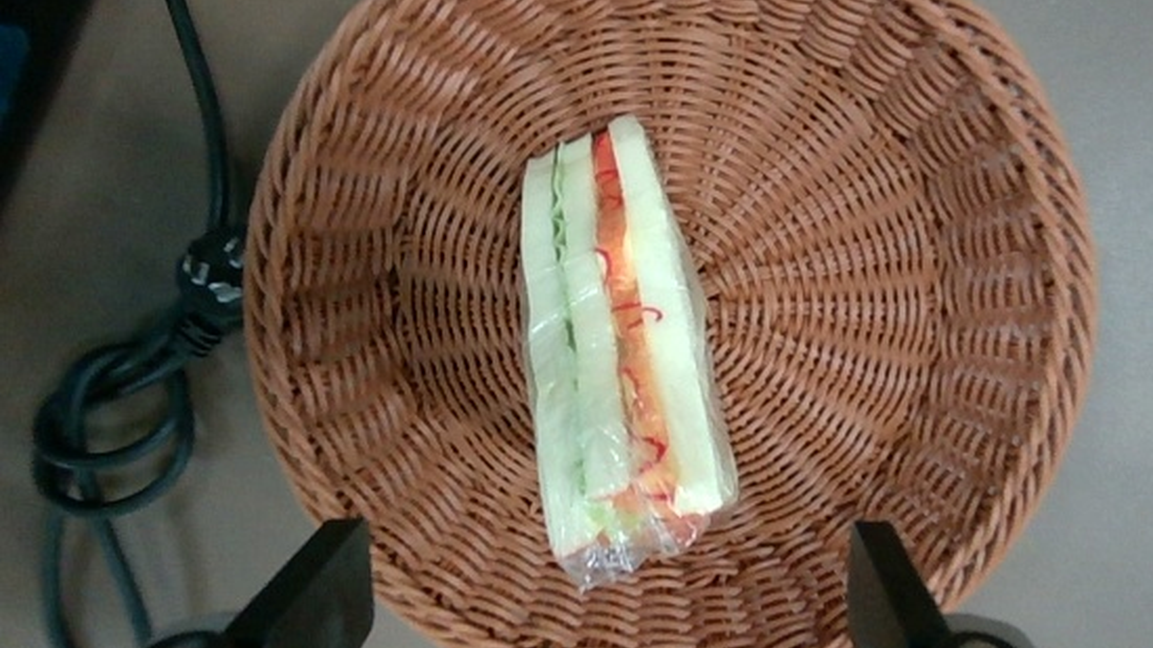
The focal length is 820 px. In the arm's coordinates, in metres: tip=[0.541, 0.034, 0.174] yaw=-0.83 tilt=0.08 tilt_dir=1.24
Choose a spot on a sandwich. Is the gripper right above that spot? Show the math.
Sandwich: pixel (619, 353)
Spot straight below the gripper: (638, 446)
Error right in the picture ≈ -0.007 m
Error up in the picture ≈ 0.021 m
Picture right, in the arm's axes = (cos(yaw), sin(yaw)) = (cos(-0.83), sin(-0.83)) = (0.675, -0.738)
Picture up, in the arm's axes = (-sin(yaw), cos(yaw)) = (0.738, 0.675)
Move = error right × picture right + error up × picture up = -0.007 × (0.675, -0.738) + 0.021 × (0.738, 0.675) = (0.011, 0.019) m
Goal = tip + move = (0.541, 0.034) + (0.011, 0.019) = (0.552, 0.053) m
Distance to move = √(0.011² + 0.019²) = 0.022 m
Lined up (within 0.02 m)? 0.022 ≥ 0.02, so no
